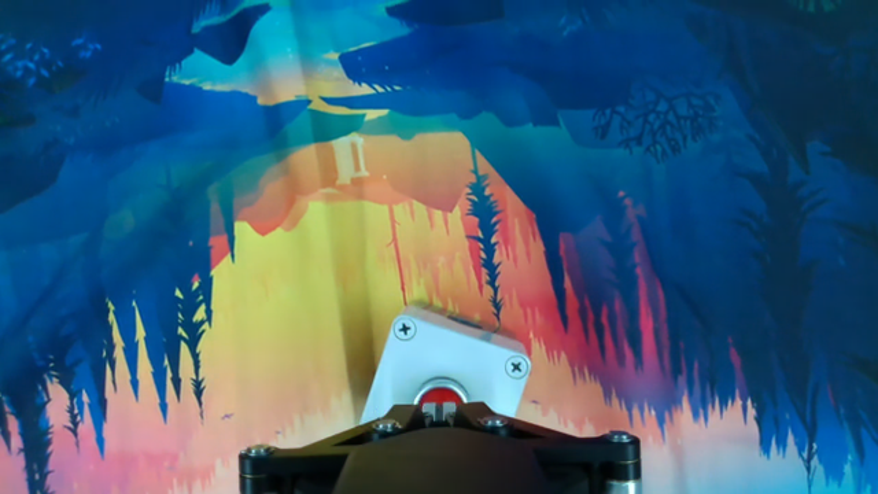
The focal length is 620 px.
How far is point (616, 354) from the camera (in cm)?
38.9
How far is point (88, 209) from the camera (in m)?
0.396
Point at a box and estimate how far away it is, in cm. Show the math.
Position in the image: (442, 369)
Endpoints: (380, 359), (518, 404)
Span in pixels = √((518 − 380)² + (404 − 359)²) = 145 px
Physical span ≈ 7.3 cm
Depth = focal length × physical span / span in pixels = 620 × 7.3 / 145 = 31.2 cm
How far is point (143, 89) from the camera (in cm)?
39.4
